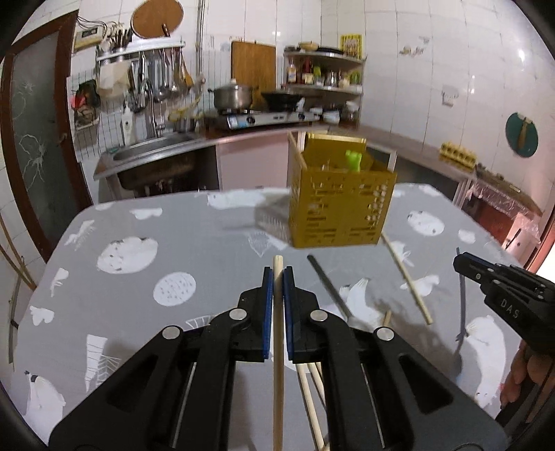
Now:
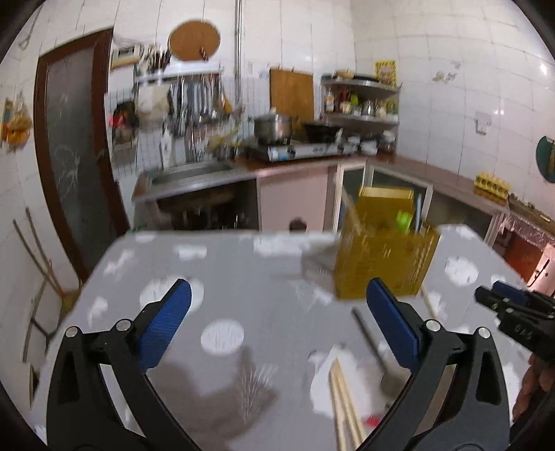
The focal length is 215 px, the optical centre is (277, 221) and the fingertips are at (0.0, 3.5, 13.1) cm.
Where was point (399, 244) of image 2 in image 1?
[350, 183]
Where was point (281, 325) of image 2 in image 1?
[233, 272]
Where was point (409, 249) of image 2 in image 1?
[363, 190]
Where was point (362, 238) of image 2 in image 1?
[309, 174]
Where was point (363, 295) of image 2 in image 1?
[318, 241]
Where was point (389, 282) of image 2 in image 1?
[346, 227]
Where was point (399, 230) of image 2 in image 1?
[350, 170]
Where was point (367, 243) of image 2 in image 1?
[314, 179]
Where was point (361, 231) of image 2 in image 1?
[308, 168]
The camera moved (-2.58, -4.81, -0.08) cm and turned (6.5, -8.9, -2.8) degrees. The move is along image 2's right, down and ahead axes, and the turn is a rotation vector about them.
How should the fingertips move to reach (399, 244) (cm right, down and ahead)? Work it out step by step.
In image 1: (350, 183)
Lens distortion: too large to triangulate
Depth ≈ 27.0 cm
Right of the camera ≈ 17.4 cm
Down from the camera ≈ 3.4 cm
From the fingertips = (right, down, depth) − fingertips = (17.4, 3.4, 27.0) − (0.0, 3.5, 13.1) = (17.4, -0.1, 13.9) cm
Would the fingertips close on that exact spot? no
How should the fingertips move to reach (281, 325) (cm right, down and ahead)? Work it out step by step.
In image 1: (233, 272)
Lens distortion: too large to triangulate
Depth ≈ 28.2 cm
Right of the camera ≈ 0.5 cm
Down from the camera ≈ 14.9 cm
From the fingertips = (right, down, depth) − fingertips = (0.5, 14.9, 28.2) − (0.0, 3.5, 13.1) = (0.5, 11.4, 15.1) cm
Would the fingertips close on that exact spot? no
